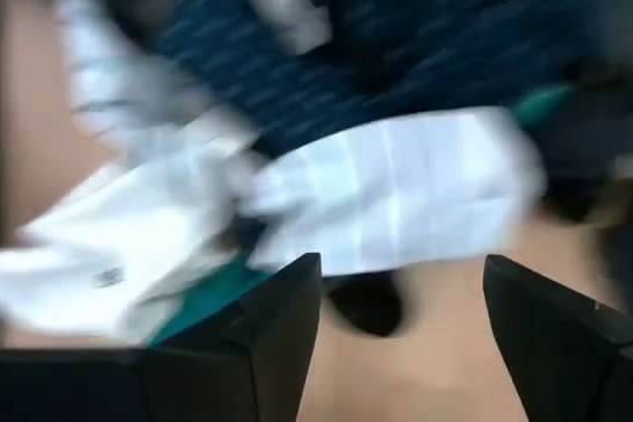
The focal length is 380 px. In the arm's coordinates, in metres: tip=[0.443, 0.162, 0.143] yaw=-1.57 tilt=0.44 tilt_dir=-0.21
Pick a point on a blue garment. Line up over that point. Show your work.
Blue garment: at (422, 55)
Going straight down, the gripper lands at: (376, 259)
Offset right in the image: about 0.024 m
Offset up in the image: about 0.110 m
Image right, in the arm's axes = (cos(yaw), sin(yaw)) = (cos(-1.57), sin(-1.57)) = (0.001, -1.000)
Image up, in the arm's axes = (-sin(yaw), cos(yaw)) = (1.000, 0.001)
Move = offset right * image right + offset up * image up = 0.024 * (0.001, -1.000) + 0.110 * (1.000, 0.001) = (0.110, -0.024) m
Target = tip + move = (0.443, 0.162) + (0.110, -0.024) = (0.553, 0.138) m
Distance to move = sqrt(0.110^2 + (-0.024)^2) = 0.113 m
Already lined up (within 0.02 m)? 0.113 >= 0.02, so no
